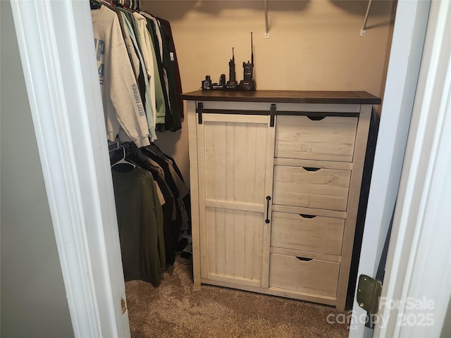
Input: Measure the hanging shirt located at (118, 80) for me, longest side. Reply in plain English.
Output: 2.2 feet, roughly.
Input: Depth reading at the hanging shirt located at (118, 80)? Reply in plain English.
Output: Depth: 6.2 feet.
